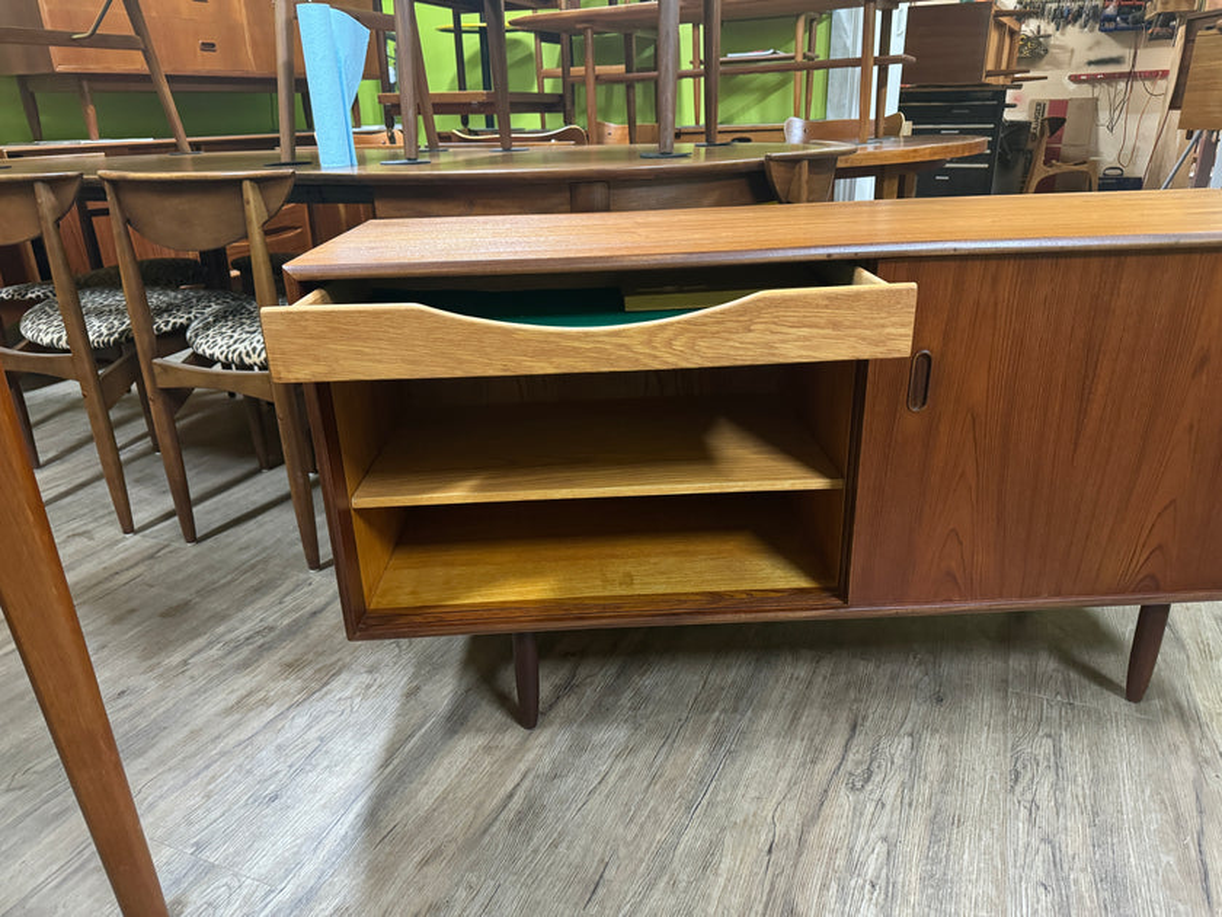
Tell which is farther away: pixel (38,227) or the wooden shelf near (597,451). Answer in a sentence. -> Between pixel (38,227) and the wooden shelf near (597,451), the one lying at greater depth is pixel (38,227).
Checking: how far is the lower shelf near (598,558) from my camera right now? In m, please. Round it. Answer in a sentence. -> The lower shelf near (598,558) has a depth from the camera of 1.71 meters.
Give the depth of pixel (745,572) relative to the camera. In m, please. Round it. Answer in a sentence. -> The camera sees pixel (745,572) at a depth of 1.66 meters.
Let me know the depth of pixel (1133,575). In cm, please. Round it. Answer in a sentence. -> Pixel (1133,575) is at a depth of 155 centimeters.
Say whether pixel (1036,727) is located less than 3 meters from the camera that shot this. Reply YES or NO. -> YES.
